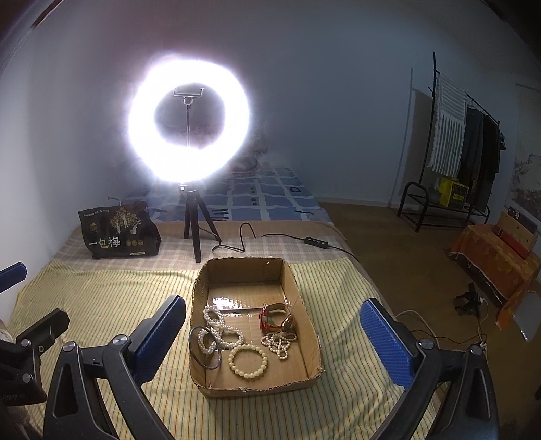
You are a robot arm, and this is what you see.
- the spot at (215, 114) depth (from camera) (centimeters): 41.3
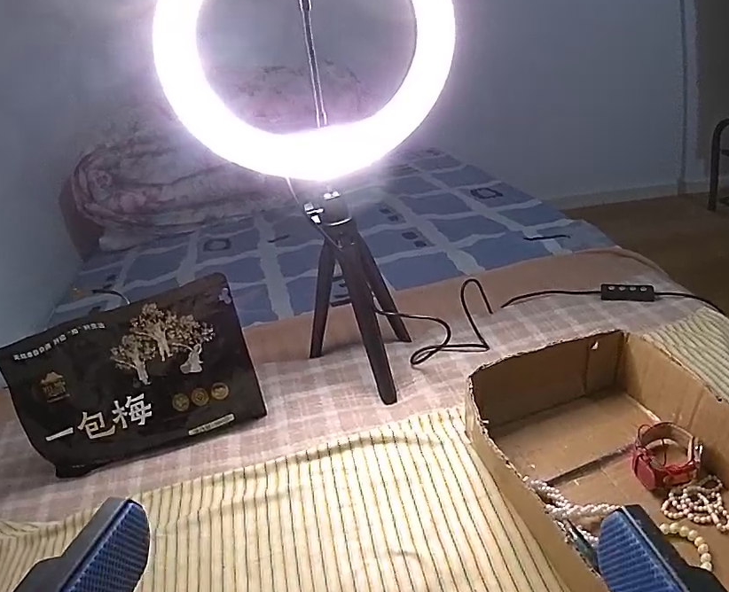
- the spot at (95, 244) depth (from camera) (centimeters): 119.9
